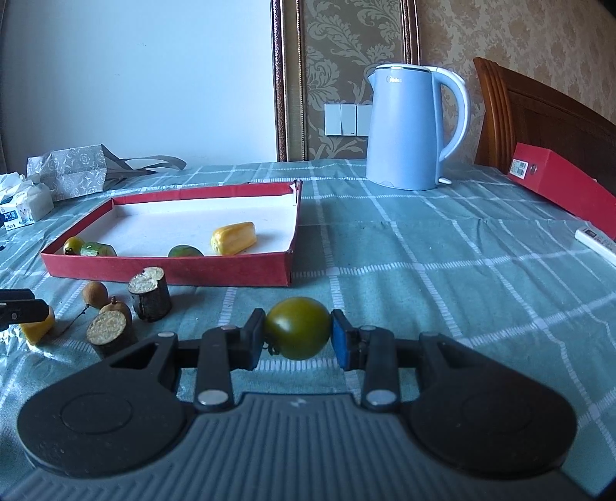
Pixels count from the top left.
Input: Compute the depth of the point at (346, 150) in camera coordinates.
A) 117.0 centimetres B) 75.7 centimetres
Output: B) 75.7 centimetres
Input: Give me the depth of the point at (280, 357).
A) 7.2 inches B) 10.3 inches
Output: A) 7.2 inches
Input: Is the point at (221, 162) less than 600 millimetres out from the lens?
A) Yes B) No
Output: B) No
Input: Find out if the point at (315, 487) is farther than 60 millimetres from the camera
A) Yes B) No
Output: B) No
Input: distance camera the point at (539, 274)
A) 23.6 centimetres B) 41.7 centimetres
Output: A) 23.6 centimetres
